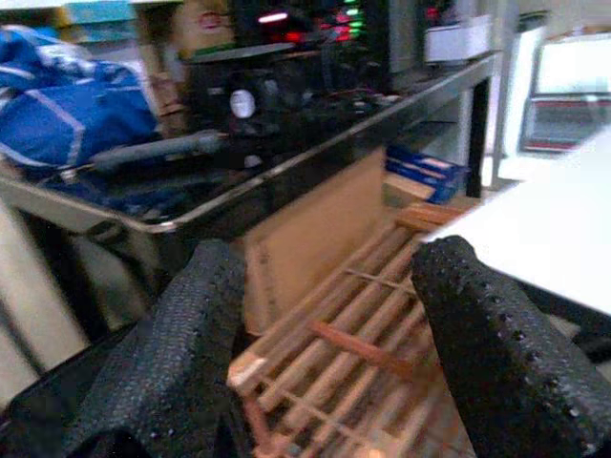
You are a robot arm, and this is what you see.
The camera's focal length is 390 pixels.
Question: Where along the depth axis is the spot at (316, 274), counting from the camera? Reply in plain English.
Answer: Roughly 28.4 in from the viewpoint.

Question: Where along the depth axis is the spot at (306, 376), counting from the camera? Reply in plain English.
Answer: Roughly 21.2 in from the viewpoint.

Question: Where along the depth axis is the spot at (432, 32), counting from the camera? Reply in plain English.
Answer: Roughly 37.6 in from the viewpoint.

